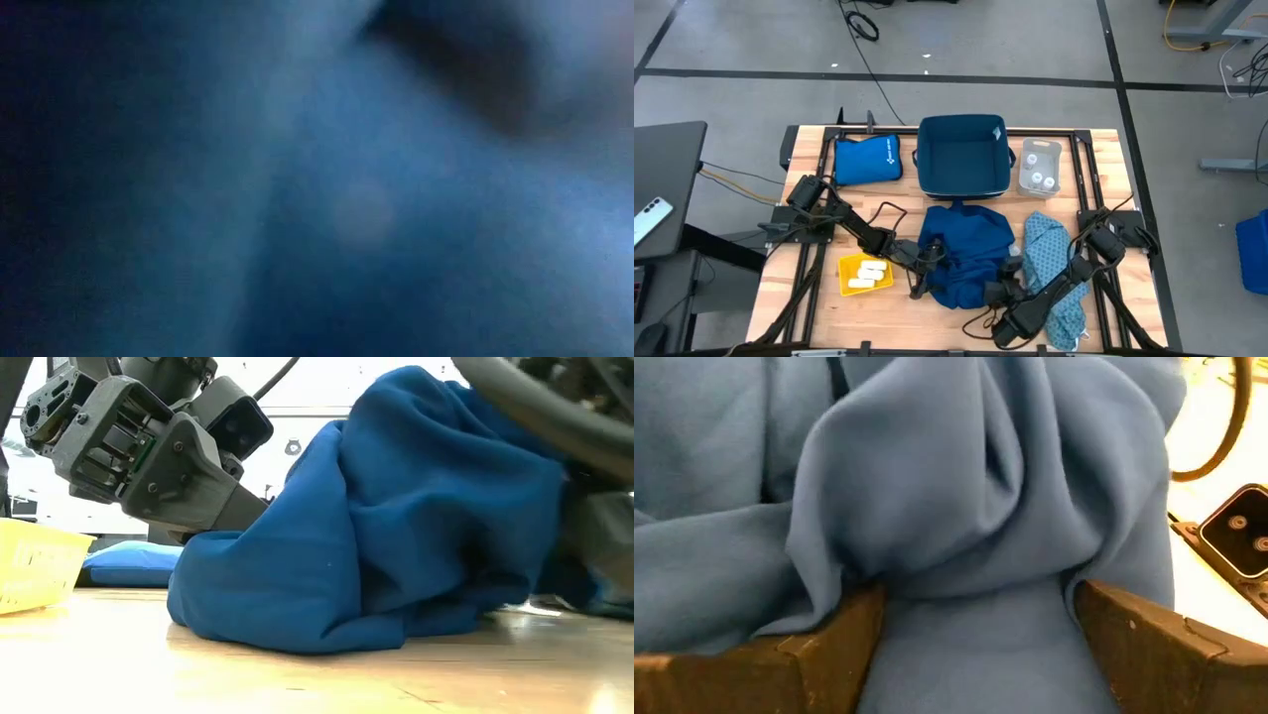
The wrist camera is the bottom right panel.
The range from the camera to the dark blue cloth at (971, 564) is 9 centimeters.
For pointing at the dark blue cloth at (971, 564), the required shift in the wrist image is up.
